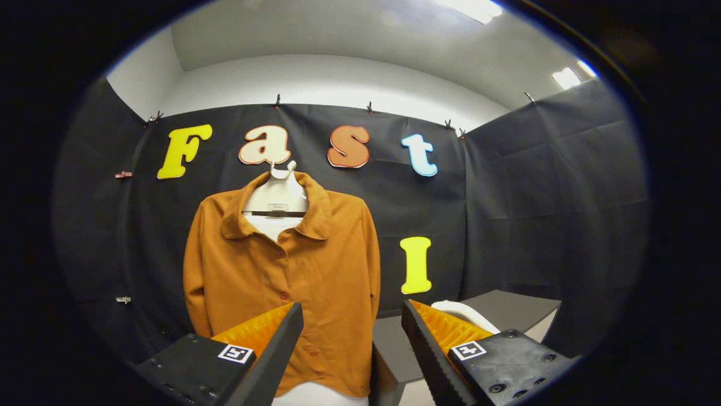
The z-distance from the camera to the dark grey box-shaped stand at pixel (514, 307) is 43.4 cm.
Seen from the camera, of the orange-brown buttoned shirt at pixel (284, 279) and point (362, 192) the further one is point (362, 192).
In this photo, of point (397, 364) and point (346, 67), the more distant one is point (346, 67).
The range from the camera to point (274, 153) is 83.8 cm.
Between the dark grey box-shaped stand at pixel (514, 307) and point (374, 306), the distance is 48.6 cm.
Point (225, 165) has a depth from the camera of 74.6 cm.
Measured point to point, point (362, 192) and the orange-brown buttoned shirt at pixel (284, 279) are 66.4 cm apart.
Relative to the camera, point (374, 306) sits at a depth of 40.4 cm.
